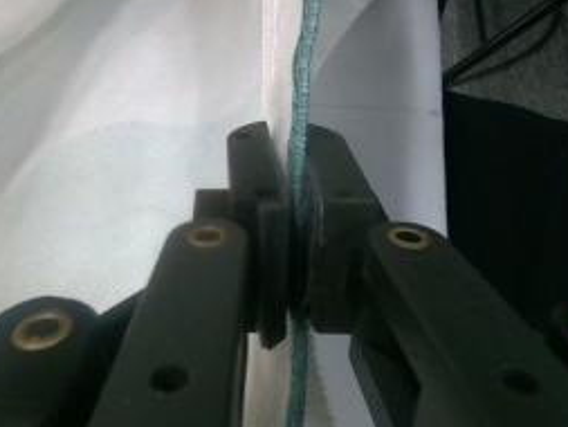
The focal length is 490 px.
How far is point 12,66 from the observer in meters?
0.201

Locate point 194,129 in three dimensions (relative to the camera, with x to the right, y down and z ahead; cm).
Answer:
(-3.6, -3.4, 19.4)

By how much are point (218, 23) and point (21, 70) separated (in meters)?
0.088

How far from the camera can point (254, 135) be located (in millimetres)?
114

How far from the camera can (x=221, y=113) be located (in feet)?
0.641

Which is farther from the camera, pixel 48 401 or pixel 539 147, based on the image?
pixel 539 147

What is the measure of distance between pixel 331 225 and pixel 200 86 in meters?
0.135

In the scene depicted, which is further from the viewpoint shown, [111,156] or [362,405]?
[111,156]

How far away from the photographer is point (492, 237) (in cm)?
29.8

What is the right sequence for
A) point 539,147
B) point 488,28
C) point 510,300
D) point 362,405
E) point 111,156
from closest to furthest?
point 362,405, point 111,156, point 510,300, point 539,147, point 488,28

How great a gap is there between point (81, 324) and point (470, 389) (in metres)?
0.047

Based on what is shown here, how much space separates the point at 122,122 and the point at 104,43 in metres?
0.039

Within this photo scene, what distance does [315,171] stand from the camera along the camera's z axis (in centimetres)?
9.4

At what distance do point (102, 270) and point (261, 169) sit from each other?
0.107 meters

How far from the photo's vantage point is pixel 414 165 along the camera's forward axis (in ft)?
0.660

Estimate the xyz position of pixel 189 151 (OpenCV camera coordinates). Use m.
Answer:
(-0.038, -0.024, 0.191)

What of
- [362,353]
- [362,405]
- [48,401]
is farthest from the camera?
[362,405]

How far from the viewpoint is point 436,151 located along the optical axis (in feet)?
0.666

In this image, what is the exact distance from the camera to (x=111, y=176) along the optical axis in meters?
0.190

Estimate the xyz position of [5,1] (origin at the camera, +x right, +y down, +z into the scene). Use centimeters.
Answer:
(-11.9, -9.0, 19.7)

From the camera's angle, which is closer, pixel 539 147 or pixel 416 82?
pixel 416 82

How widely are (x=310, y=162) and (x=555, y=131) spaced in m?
0.311

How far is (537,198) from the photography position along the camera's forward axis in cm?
30.8
